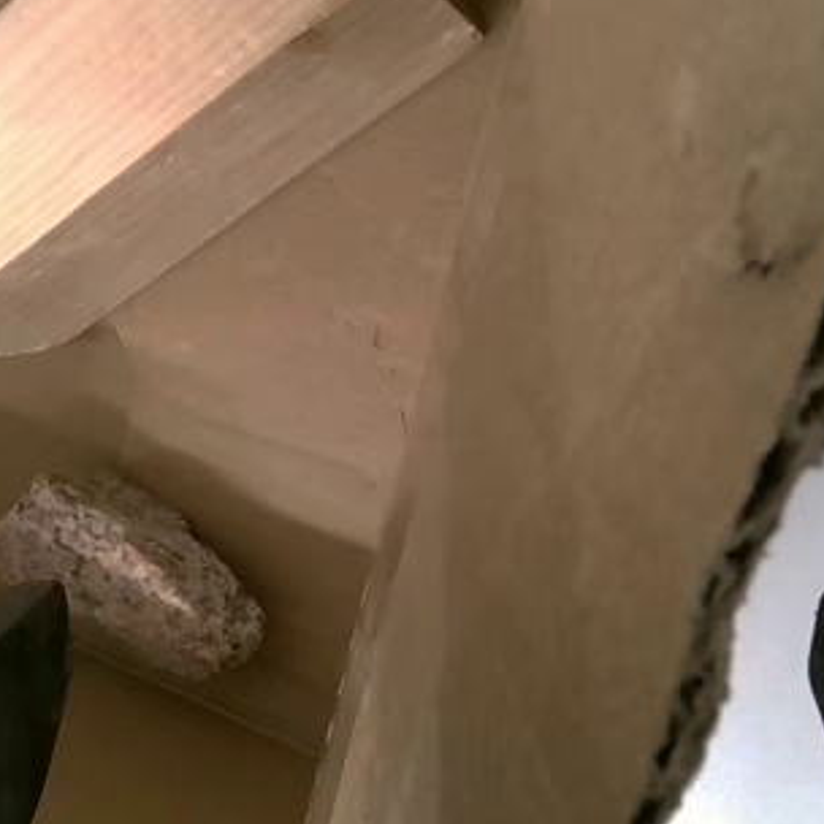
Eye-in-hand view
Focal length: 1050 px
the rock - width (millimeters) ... 35
